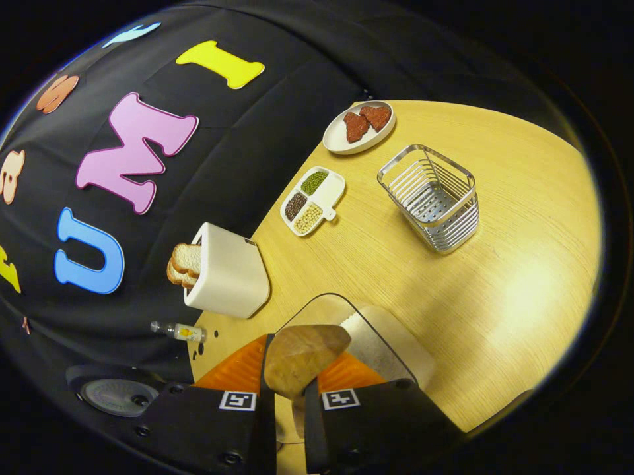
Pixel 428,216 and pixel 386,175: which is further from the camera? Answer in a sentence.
Seen from the camera, of pixel 428,216 and pixel 386,175 the further one is pixel 386,175.
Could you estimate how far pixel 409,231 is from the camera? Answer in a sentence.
From the viewpoint of this photo, pixel 409,231 is 29.0 centimeters away.
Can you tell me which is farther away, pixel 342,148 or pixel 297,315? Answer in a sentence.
Seen from the camera, of pixel 342,148 and pixel 297,315 the further one is pixel 342,148.
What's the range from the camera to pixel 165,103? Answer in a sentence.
In camera coordinates, pixel 165,103 has a depth of 37.1 centimeters.
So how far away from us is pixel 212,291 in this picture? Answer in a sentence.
From where the picture was taken, pixel 212,291 is about 34.3 centimeters away.
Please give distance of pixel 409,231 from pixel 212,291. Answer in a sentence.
distance from pixel 409,231 to pixel 212,291 is roughly 35.3 centimeters
